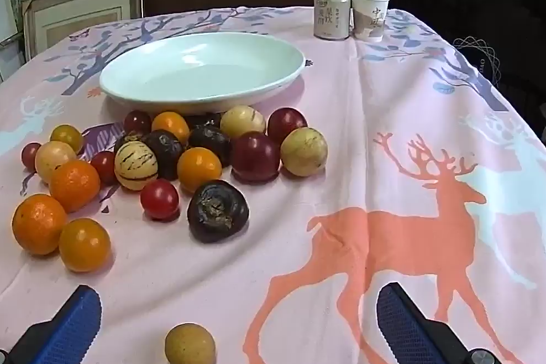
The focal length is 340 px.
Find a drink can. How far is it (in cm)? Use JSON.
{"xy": [331, 1], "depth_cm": 49.6}
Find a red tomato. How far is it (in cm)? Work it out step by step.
Position in the image: (159, 199)
Opposite edges: (159, 179), (159, 219)
Size in pixels = 219 - 179 = 40 px
Actual size: about 3.0 cm
Distance = focal length * actual size / size in pixels = 340 * 3.0 / 40 = 25.5 cm
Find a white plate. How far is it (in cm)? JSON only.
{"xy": [193, 72], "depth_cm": 44.6}
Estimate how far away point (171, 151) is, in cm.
27.5
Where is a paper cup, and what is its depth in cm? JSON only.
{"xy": [368, 6], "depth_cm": 49.0}
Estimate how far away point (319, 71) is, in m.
0.441
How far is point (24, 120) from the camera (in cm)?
40.7
